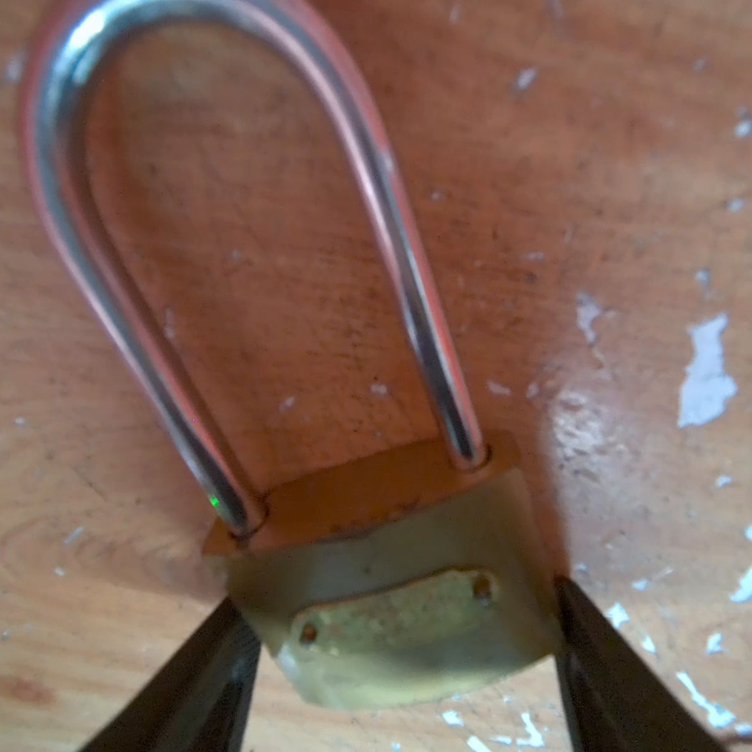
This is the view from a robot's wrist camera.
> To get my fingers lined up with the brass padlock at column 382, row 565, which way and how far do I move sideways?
Something like 3 millimeters to the left.
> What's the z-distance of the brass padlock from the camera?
The brass padlock sits about 69 millimeters away.
